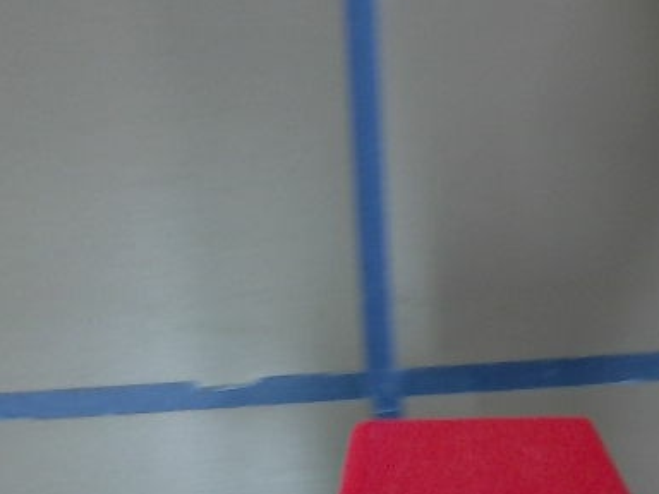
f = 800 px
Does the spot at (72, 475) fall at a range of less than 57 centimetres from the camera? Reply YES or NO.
YES.

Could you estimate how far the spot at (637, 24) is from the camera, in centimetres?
Approximately 24.0 centimetres.

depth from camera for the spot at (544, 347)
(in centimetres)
Somewhere near 25.5 centimetres.

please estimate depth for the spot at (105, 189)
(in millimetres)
It's roughly 269 millimetres from the lens.

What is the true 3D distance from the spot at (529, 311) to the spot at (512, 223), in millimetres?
Roughly 29 millimetres in a straight line.

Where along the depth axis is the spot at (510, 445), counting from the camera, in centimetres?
The depth is 14.5 centimetres.

